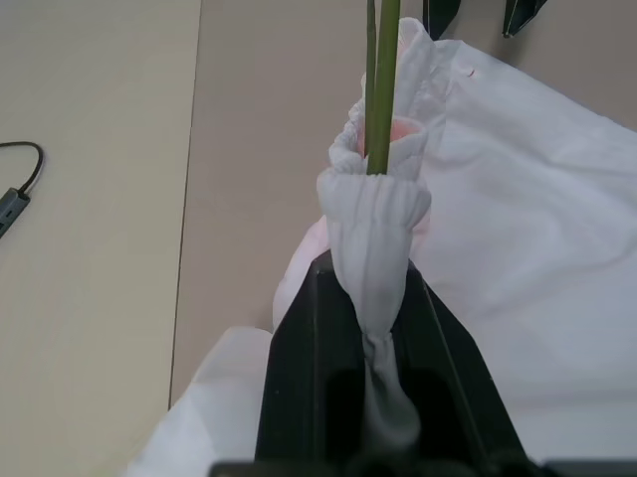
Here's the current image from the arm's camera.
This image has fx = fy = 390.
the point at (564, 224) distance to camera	221 millimeters.
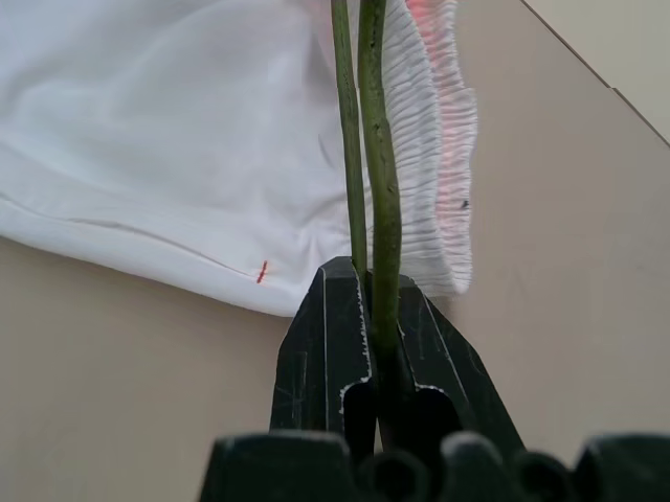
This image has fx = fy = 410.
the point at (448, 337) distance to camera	65 millimeters.
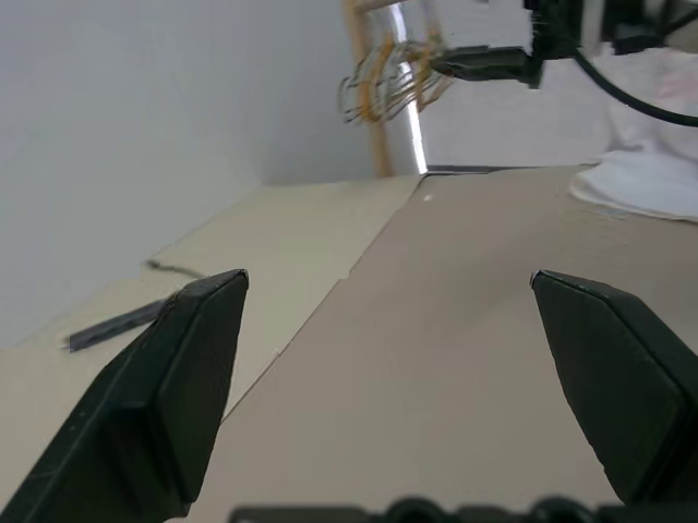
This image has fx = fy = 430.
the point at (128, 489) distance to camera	61 millimeters.
